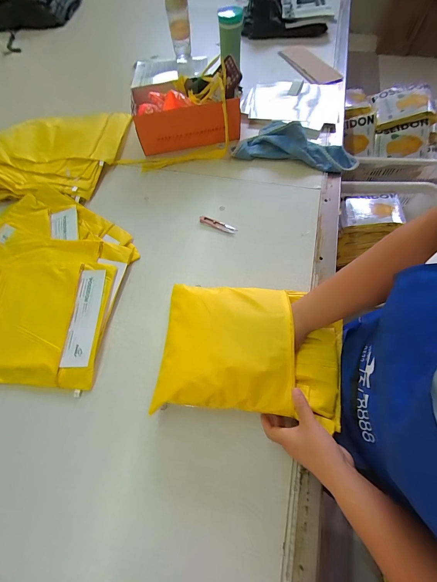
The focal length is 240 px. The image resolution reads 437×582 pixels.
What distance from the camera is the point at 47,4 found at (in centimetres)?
115.0

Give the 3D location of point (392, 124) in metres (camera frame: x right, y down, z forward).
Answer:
(1.059, -1.019, 1.485)

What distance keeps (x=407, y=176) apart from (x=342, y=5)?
1028 mm

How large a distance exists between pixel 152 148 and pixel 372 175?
60.32 inches

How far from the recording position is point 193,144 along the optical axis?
765 mm

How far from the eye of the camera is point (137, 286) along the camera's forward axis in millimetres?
567

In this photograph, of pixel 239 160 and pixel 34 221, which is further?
pixel 239 160

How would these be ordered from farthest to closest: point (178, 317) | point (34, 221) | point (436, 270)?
point (34, 221)
point (178, 317)
point (436, 270)

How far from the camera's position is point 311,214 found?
24.69 inches

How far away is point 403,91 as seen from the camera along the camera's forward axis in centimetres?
152.2

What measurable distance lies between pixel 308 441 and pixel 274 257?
386 millimetres

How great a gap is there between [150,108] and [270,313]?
0.655 meters

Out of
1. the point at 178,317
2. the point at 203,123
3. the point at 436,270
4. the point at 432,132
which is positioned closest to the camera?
the point at 436,270

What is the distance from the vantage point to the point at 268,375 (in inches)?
14.89

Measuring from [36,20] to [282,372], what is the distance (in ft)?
6.321

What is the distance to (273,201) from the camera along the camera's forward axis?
0.663 metres

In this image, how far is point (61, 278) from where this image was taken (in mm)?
547

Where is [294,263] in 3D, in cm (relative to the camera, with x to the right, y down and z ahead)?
(18.0, -6.4, 57.4)

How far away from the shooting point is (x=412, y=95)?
1.503 m

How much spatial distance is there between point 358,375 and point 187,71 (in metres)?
1.275

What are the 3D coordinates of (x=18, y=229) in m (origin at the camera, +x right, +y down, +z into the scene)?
(-0.514, -0.159, 0.626)

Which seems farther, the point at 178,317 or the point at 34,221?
the point at 34,221

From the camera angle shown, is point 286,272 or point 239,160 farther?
point 239,160
